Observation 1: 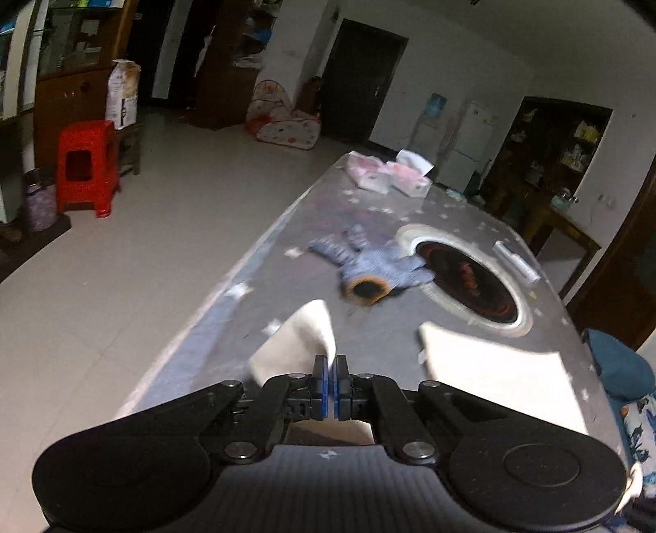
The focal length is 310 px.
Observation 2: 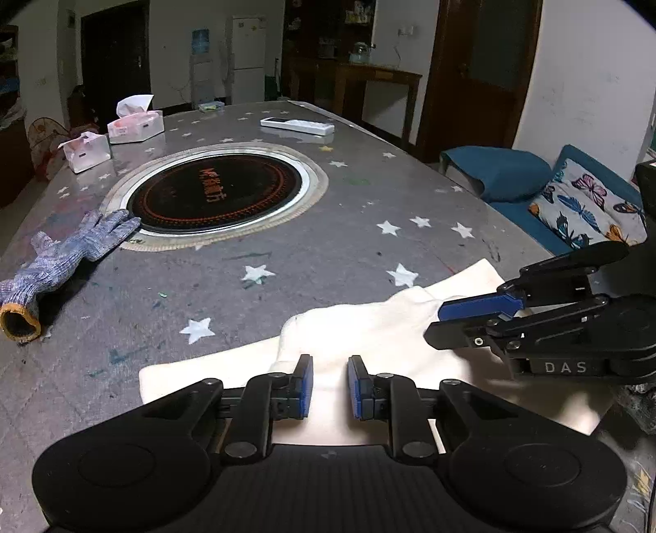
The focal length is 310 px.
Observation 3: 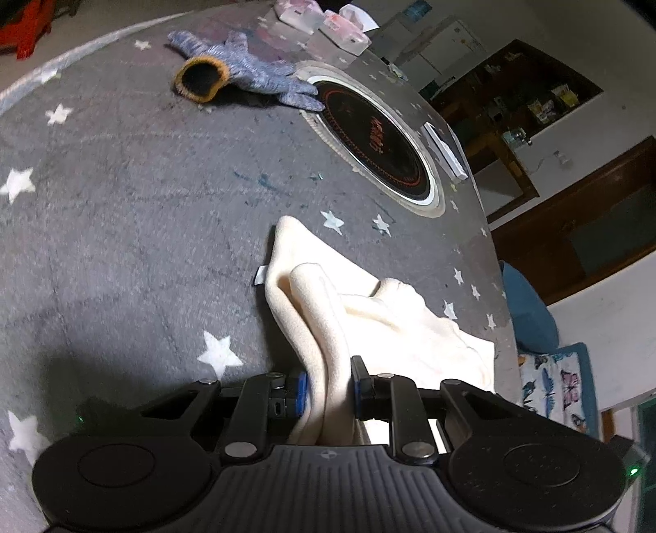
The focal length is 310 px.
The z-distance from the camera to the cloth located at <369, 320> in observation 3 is 0.2 m.
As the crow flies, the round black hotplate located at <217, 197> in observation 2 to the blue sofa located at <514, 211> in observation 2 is 1.2 m.
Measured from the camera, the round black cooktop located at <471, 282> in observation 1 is 0.5 m away.
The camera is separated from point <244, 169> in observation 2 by 0.4 m.
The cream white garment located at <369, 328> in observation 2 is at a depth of 0.2 m.
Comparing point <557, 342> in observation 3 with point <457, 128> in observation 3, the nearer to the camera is point <557, 342> in observation 3.
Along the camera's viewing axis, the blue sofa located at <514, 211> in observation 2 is 1.1 m out.
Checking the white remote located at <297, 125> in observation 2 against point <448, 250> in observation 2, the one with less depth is point <448, 250> in observation 2.
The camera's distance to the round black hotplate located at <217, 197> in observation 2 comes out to 0.3 m.
